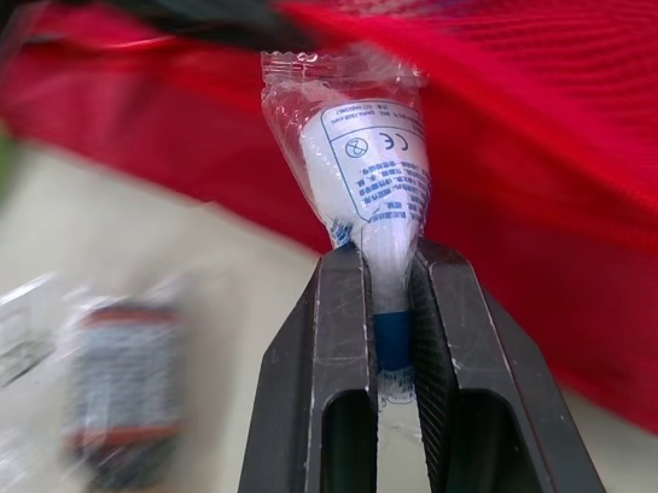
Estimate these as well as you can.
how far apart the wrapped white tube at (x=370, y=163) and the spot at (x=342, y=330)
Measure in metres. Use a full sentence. The segment joining the wrapped white tube at (x=370, y=163) and the spot at (x=342, y=330) has a length of 0.040 m.
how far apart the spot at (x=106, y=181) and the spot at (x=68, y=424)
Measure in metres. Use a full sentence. The segment joining the spot at (x=106, y=181) and the spot at (x=68, y=424) has a length of 0.092 m.
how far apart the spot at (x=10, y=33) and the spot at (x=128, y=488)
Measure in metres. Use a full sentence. The segment joining the spot at (x=10, y=33) and the spot at (x=128, y=488) has a length of 0.137 m.
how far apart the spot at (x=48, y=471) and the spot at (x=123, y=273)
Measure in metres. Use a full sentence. The segment joining the spot at (x=48, y=471) and the spot at (x=123, y=273) has a length of 0.070 m.
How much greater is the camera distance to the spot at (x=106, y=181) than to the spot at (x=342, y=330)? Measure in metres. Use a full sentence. From the camera, the spot at (x=106, y=181) is more distant than the spot at (x=342, y=330) by 0.124 m.
